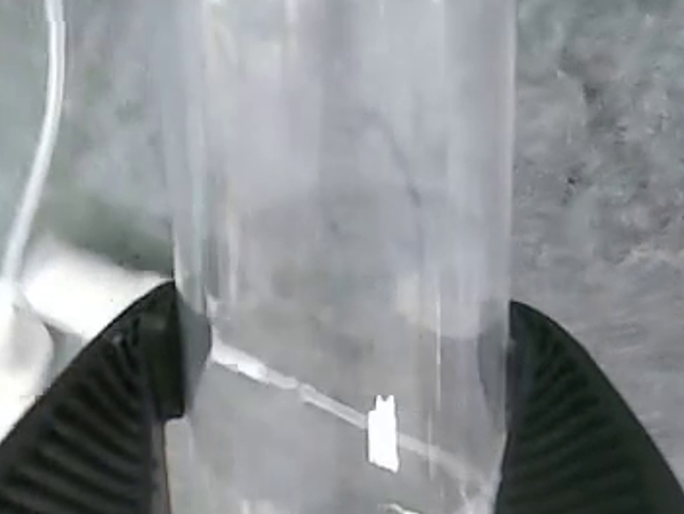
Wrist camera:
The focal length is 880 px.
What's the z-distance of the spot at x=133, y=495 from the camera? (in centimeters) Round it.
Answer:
about 10 cm
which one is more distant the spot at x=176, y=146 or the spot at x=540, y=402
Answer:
the spot at x=176, y=146
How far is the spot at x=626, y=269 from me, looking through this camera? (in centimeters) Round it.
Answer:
about 21 cm
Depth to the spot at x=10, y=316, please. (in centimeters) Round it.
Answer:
about 22 cm
